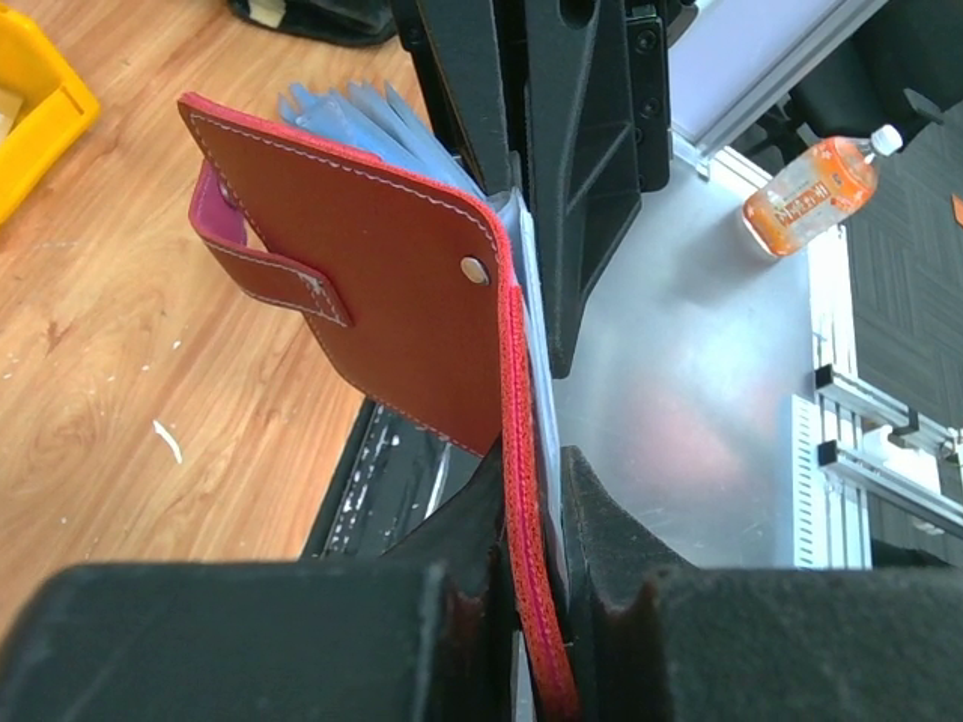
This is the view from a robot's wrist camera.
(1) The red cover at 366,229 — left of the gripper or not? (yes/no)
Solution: Yes
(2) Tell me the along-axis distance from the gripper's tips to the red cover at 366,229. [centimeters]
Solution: 2.1
